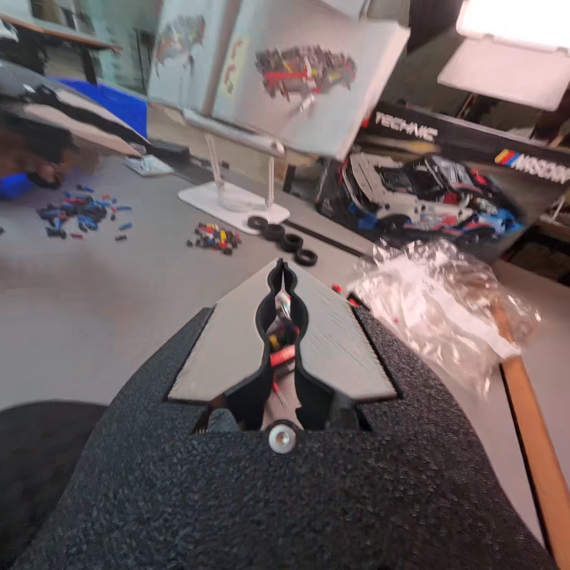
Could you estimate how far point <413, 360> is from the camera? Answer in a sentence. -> Point <413, 360> sits about 7.4 centimetres away.
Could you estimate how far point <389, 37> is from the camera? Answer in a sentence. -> Point <389, 37> sits about 33.6 centimetres away.
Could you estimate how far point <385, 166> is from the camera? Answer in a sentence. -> Point <385, 166> sits about 48.4 centimetres away.
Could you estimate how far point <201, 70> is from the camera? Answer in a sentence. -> Point <201, 70> sits about 41.0 centimetres away.
